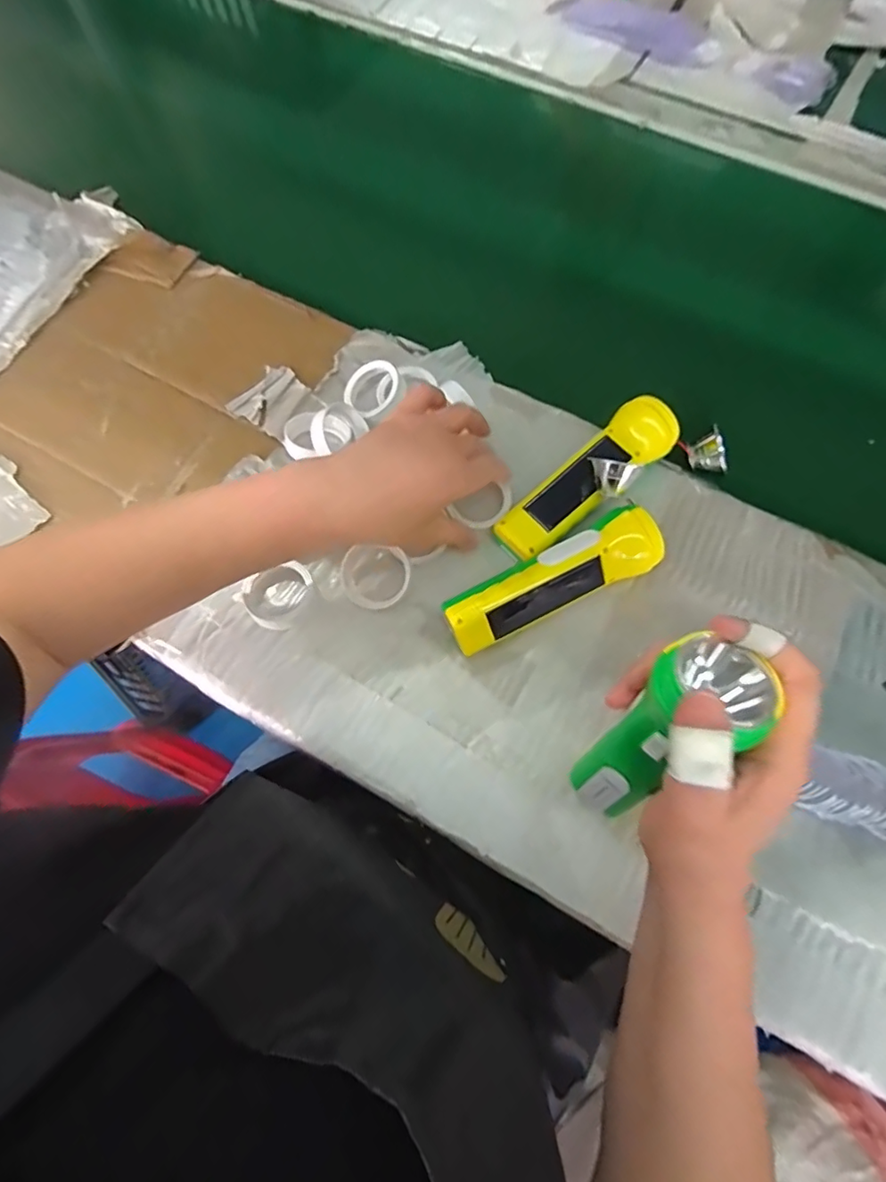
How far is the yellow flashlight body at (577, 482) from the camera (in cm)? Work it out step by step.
Edge pixels: (512, 553), (669, 407)
Actual size: about 16.9 cm
Size in pixels = sqrt((669 - 512)^2 + (553 - 407)^2) = 214 px
Focal length: about 550 px
Distance = focal length * actual size / size in pixels = 550 * 16.9 / 214 = 43.4 cm
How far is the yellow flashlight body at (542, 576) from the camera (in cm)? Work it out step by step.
Edge pixels: (450, 632), (658, 528)
Actual size: about 17.0 cm
Size in pixels = sqrt((658 - 450)^2 + (632 - 528)^2) = 233 px
Distance = focal length * actual size / size in pixels = 550 * 17.0 / 233 = 40.1 cm
